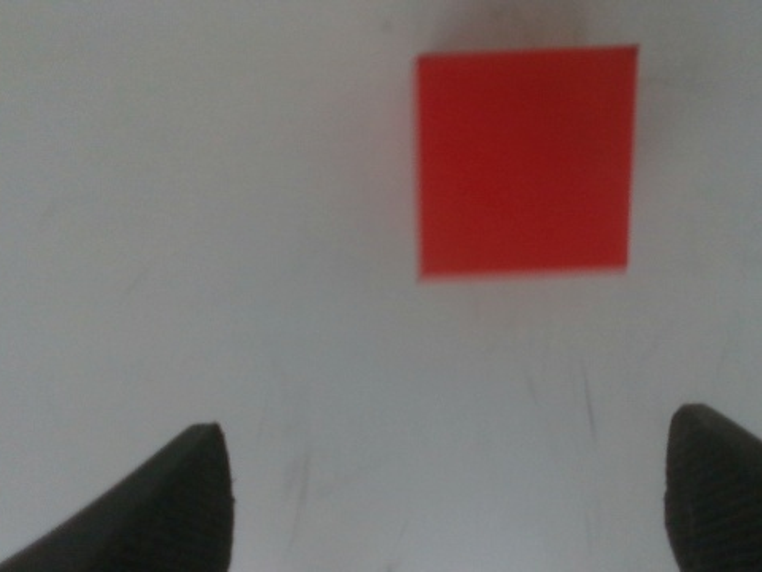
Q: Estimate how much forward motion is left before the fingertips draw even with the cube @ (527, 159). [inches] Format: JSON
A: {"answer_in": 2.5}
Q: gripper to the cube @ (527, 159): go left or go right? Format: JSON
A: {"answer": "right"}
